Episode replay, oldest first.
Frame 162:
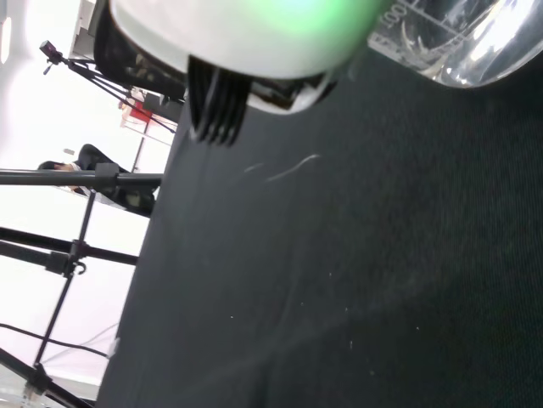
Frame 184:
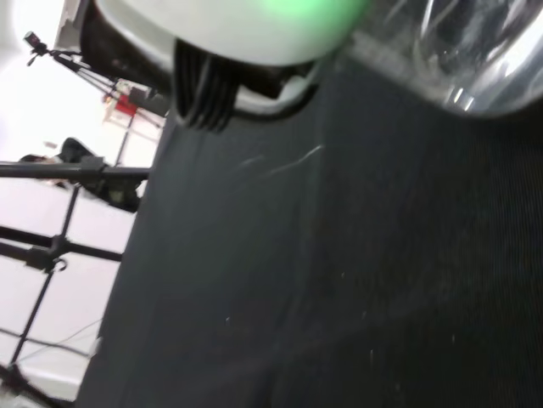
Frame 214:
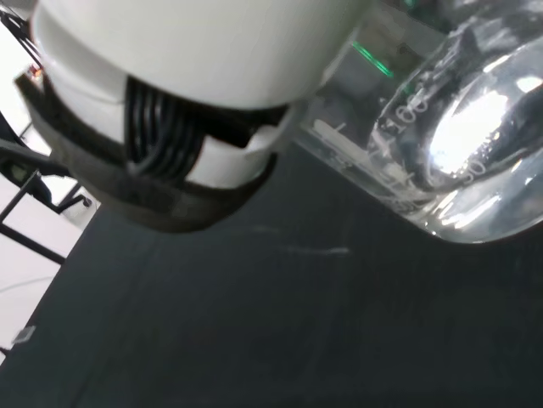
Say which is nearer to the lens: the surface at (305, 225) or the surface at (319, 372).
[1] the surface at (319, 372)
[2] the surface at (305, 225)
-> [1] the surface at (319, 372)
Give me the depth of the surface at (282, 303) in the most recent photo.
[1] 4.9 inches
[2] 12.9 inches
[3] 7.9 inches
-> [2] 12.9 inches
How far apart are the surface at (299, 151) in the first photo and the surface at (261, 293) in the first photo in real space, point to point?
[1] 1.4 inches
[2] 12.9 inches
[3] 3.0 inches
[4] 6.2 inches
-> [3] 3.0 inches
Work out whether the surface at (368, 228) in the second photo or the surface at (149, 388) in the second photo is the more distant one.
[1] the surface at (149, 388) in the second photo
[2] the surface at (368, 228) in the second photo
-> [1] the surface at (149, 388) in the second photo
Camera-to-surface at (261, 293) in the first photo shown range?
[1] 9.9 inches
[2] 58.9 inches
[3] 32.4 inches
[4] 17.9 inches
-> [1] 9.9 inches
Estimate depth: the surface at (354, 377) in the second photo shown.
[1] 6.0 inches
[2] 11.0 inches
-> [1] 6.0 inches
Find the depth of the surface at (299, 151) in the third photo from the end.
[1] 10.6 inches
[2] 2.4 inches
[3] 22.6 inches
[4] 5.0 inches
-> [1] 10.6 inches
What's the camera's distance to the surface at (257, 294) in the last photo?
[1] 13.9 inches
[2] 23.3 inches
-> [1] 13.9 inches
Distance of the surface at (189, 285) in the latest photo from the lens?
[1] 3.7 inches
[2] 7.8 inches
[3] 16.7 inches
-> [3] 16.7 inches
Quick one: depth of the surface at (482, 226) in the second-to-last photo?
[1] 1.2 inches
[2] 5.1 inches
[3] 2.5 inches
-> [2] 5.1 inches
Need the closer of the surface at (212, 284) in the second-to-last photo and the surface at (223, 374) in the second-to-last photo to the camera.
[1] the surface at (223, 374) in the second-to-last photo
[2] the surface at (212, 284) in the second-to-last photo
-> [1] the surface at (223, 374) in the second-to-last photo
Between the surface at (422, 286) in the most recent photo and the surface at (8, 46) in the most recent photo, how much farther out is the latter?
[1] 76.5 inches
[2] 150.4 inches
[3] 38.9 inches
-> [2] 150.4 inches
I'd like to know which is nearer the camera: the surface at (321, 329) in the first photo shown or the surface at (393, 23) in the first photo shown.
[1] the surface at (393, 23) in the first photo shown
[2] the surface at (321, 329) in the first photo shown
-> [1] the surface at (393, 23) in the first photo shown
